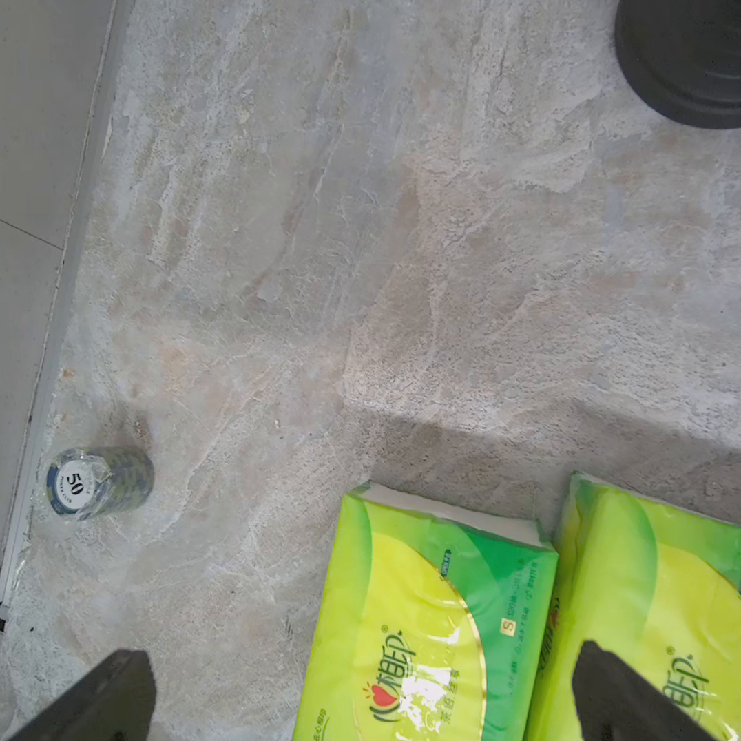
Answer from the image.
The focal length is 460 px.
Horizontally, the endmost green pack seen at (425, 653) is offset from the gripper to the right.
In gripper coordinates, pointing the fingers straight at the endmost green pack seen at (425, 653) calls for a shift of 2.5 centimeters right and 8.3 centimeters down.
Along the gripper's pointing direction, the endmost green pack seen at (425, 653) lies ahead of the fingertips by 6.5 centimeters.
